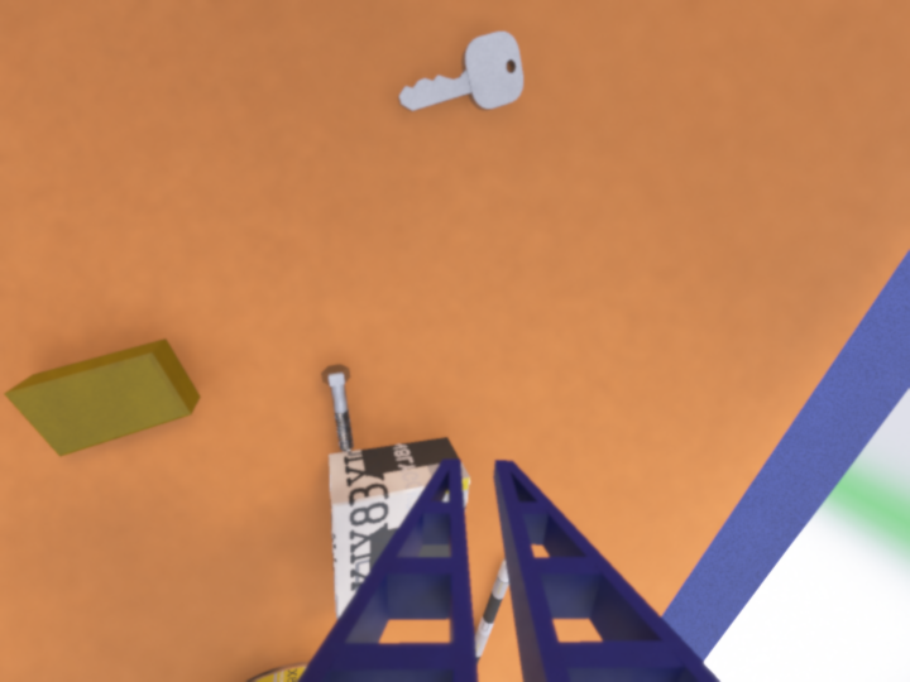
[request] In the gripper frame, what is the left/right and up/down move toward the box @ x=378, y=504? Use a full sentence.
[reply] For the TCP to aim directly at the box @ x=378, y=504, the required in-plane correction is 3.5 cm to the left and 5.0 cm down.
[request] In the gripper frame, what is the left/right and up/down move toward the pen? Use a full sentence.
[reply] For the TCP to aim directly at the pen, the required in-plane correction is 2.1 cm to the right and 19.3 cm down.
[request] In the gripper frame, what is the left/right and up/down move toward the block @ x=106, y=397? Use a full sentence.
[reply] For the TCP to aim directly at the block @ x=106, y=397, the required in-plane correction is 11.1 cm to the left and 0.6 cm up.
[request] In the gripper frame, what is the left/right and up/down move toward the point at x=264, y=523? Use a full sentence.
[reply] For the TCP to aim directly at the point at x=264, y=523, the required in-plane correction is 9.0 cm to the left and 7.4 cm down.
